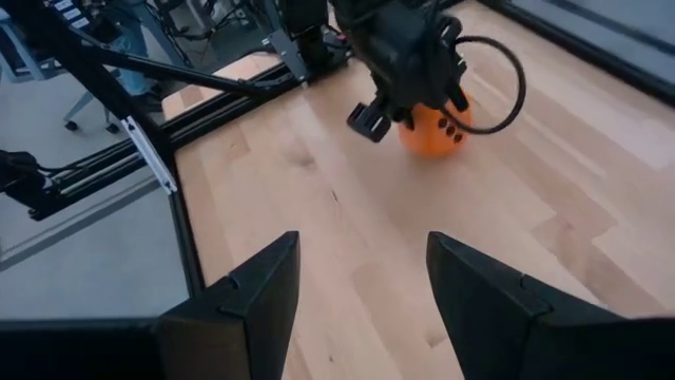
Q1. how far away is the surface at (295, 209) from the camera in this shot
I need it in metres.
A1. Approximately 0.544 metres

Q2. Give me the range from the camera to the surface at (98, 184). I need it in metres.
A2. Approximately 0.671 metres

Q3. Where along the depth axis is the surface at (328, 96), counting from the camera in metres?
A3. Approximately 0.673 metres

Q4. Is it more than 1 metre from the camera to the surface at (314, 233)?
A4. No

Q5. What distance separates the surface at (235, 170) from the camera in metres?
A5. Approximately 0.621 metres

